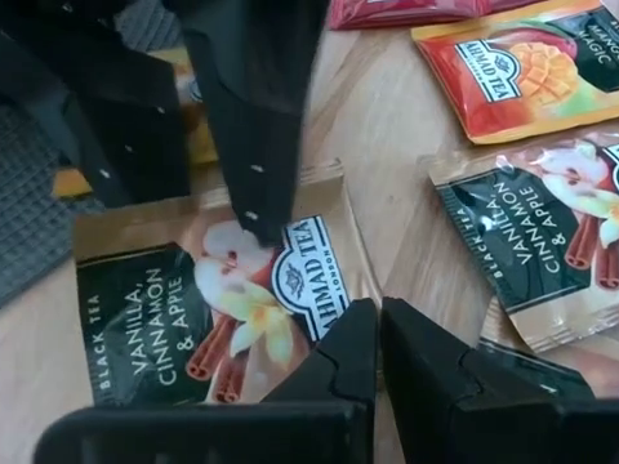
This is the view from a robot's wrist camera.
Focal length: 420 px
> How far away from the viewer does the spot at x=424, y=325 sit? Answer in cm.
8.5 cm
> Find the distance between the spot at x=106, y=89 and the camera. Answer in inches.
5.0 in
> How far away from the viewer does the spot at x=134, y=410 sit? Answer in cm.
3.7 cm
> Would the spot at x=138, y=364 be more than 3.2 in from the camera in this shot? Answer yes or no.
Yes
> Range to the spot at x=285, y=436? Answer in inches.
1.4 in
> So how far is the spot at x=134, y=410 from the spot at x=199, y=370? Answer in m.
0.083 m
